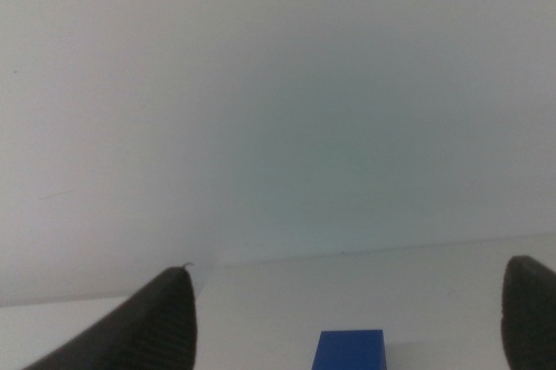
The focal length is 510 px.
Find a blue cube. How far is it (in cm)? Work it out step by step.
Pixel: (350, 351)
Edges: (317, 349), (384, 349)
Size in the image = 384 - 317 = 67 px
Actual size: about 5.1 cm
Depth = focal length * actual size / size in the image = 510 * 5.1 / 67 = 38.8 cm
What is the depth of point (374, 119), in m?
0.603
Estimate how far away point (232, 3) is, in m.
0.565
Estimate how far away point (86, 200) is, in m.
0.647
